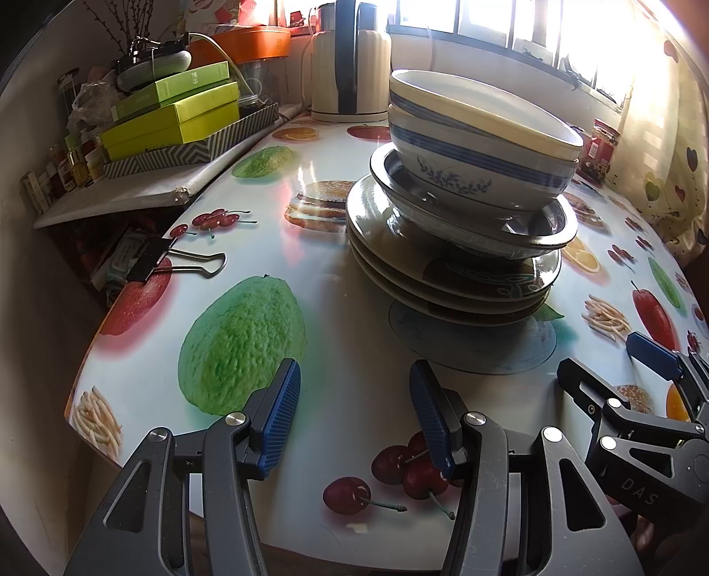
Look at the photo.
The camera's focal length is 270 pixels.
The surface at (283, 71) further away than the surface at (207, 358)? yes
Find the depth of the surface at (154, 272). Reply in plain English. Maybe 6.8 inches.
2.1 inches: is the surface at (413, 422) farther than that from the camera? yes
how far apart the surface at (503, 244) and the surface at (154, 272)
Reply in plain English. About 9.1 inches.
